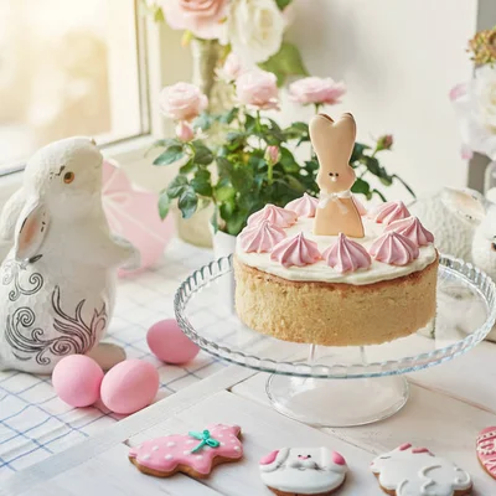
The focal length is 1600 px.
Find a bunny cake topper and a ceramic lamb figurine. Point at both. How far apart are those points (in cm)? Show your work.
Bunny cake topper: pixel (335, 176), depth ≈ 137.1 cm
Ceramic lamb figurine: pixel (495, 247), depth ≈ 147.9 cm
Gap in the image plane ≈ 15.7 cm
Depth gap = 147.9 - 137.1 = 10.8 cm
Distance = sqrt(gap in the image plane^2 + depth gap^2) = sqrt(15.7^2 + 10.8^2) = 19.1 cm
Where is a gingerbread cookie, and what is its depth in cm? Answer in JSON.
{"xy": [189, 451], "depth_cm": 129.2}
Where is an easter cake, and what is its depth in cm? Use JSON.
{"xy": [335, 261], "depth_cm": 131.8}
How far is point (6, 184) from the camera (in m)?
1.633
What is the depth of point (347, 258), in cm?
131.3
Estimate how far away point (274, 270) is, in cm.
132.3
